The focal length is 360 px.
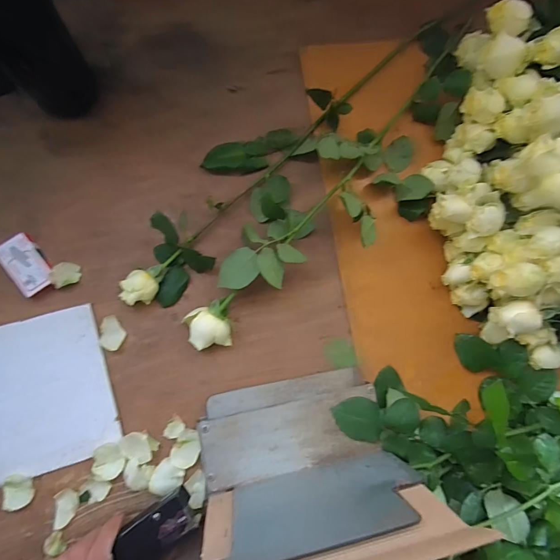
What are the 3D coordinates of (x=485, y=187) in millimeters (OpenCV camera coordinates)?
(252, -113, 436)

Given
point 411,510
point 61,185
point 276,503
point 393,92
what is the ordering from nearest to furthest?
point 411,510, point 276,503, point 61,185, point 393,92

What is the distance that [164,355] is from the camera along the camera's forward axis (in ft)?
1.443

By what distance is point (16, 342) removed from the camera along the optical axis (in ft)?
1.356

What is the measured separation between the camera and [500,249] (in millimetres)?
429

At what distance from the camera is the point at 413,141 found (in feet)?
1.678

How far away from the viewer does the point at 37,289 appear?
1.364 ft

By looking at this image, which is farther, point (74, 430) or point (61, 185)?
point (61, 185)

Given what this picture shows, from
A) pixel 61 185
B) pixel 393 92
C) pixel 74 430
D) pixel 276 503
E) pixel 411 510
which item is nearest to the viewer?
pixel 411 510

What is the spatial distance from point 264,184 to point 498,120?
0.982ft

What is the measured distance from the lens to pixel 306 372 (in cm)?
45.9

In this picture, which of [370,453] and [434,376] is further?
[434,376]

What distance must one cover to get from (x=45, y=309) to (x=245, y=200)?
27.5cm

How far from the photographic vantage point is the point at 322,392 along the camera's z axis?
43.7cm

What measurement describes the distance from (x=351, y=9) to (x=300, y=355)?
53.3 cm

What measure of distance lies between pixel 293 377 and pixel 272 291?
114 millimetres

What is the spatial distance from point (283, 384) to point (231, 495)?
132 millimetres

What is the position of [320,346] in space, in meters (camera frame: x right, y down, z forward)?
(0.053, 0.089, 0.469)

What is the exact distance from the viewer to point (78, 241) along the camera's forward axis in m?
0.447

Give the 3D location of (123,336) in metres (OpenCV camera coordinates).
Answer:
(-0.191, 0.070, 0.433)

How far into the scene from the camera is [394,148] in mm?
502

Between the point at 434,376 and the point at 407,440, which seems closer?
the point at 407,440

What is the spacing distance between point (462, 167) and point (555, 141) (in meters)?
0.097
